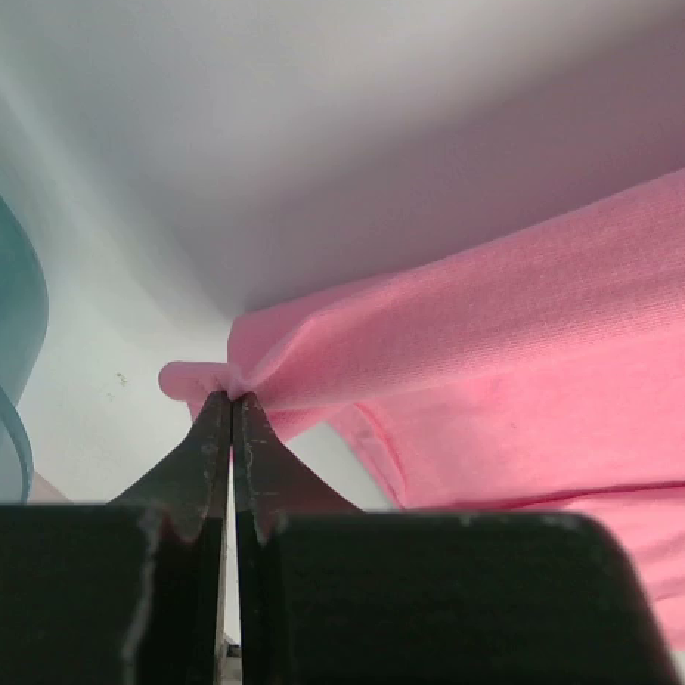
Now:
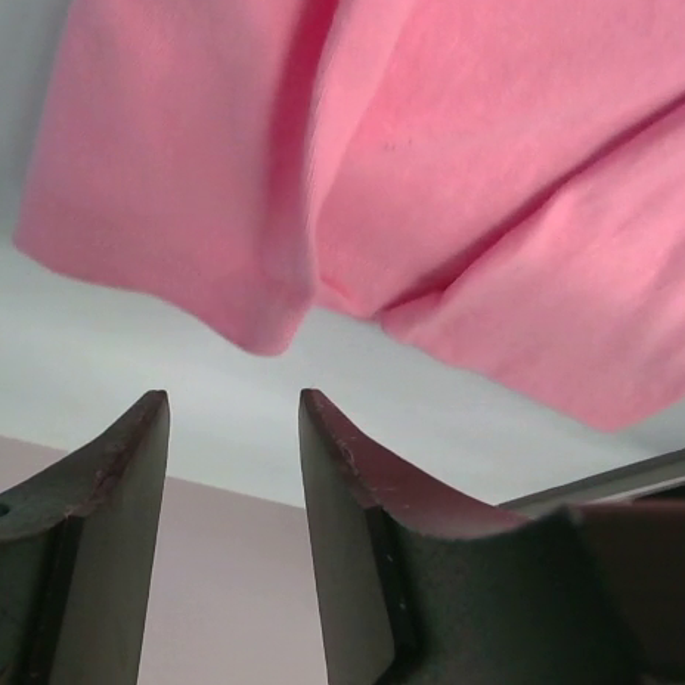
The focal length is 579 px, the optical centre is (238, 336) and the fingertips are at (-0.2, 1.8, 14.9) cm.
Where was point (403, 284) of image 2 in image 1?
[445, 500]
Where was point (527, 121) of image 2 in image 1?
[590, 452]
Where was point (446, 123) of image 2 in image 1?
[552, 431]
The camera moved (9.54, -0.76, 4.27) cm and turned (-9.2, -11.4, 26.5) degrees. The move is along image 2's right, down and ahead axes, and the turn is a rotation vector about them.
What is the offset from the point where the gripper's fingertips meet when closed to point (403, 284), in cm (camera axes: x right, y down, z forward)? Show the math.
Match in image 1: (445, 500)
Lens distortion: small
Without the rotation = (445, 500) rotated by (9.2, 11.4, -26.5) degrees = (614, 273)
Parallax in x = 614 - 403 = 211 px
Pixels from centre = 614 - 238 = 376 px
Depth = (focal length × move right - pixels from centre × move ahead) / parallax = (579 × 9.54 - 376 × 4.27) / 211 = (5523.66 - 1605.52) / 211 = 3918.14 / 211 = 18.6 cm
Right of the camera = (x - centre x) × depth / focal length = (403 - 238) × 18.6 / 579 = 5.3 cm
Down from the camera = (y - centre y) × depth / focal length = (284 - 336) × 18.6 / 579 = -1.7 cm
Offset = (right, down, depth) - fingertips = (5.3, -1.7, 18.6) - (-0.2, 1.8, 14.9) = (5.5, -3.5, 3.7) cm
Between the fingers? no
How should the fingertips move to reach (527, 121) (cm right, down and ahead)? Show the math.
Match in image 1: (590, 452)
Lens distortion: small
Without the rotation = (590, 452) rotated by (9.2, 11.4, -26.5) degrees = (766, 146)
Parallax in x = 766 - 527 = 239 px
Pixels from centre = 766 - 238 = 528 px
Depth = (focal length × move right - pixels from centre × move ahead) / parallax = (579 × 9.54 - 528 × 4.27) / 239 = (5523.66 - 2254.56) / 239 = 3269.1 / 239 = 13.7 cm
Right of the camera = (x - centre x) × depth / focal length = (527 - 238) × 13.7 / 579 = 6.8 cm
Down from the camera = (y - centre y) × depth / focal length = (121 - 336) × 13.7 / 579 = -5.1 cm
Offset = (right, down, depth) - fingertips = (6.8, -5.1, 13.7) - (-0.2, 1.8, 14.9) = (7.0, -6.9, -1.2) cm
Between the fingers? no
